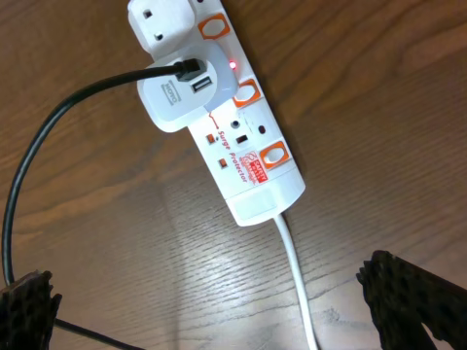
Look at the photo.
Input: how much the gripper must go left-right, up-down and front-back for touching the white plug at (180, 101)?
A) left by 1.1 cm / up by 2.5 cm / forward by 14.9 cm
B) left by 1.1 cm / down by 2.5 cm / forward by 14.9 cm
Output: A) left by 1.1 cm / up by 2.5 cm / forward by 14.9 cm
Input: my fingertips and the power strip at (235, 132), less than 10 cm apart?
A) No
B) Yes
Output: A) No
